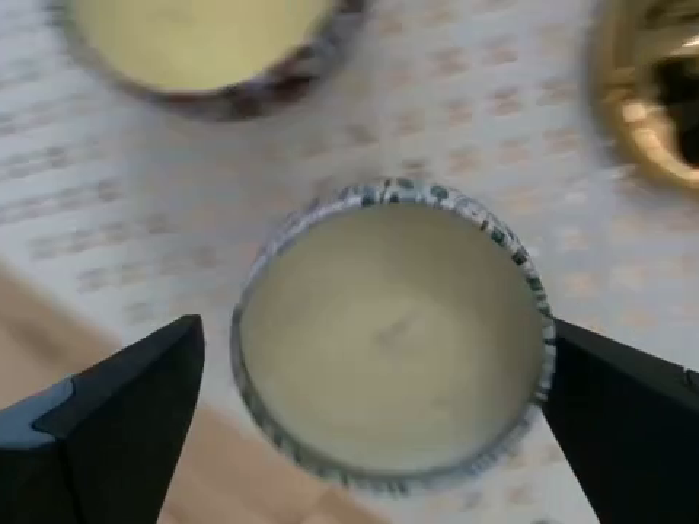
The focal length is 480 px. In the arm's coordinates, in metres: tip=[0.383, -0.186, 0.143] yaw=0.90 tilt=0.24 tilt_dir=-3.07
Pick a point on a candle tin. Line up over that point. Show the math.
Candle tin: at (386, 347)
Where the gripper would land: (374, 344)
Offset right in the picture ~ 0.004 m
Offset up in the picture ~ 0.006 m
Picture right, in the arm's axes = (cos(yaw), sin(yaw)) = (cos(0.90), sin(0.90)) = (0.622, 0.783)
Picture up, in the arm's axes = (-sin(yaw), cos(yaw)) = (-0.783, 0.622)
Move = offset right * picture right + offset up * picture up = 0.004 * (0.622, 0.783) + 0.006 * (-0.783, 0.622) = (-0.002, 0.007) m
Goal = tip + move = (0.383, -0.186) + (-0.002, 0.007) = (0.381, -0.179) m
Distance to move = sqrt((-0.002)**2 + 0.007**2) = 0.007 m
Already lined up (within 0.02 m)? 0.007 < 0.02, so yes
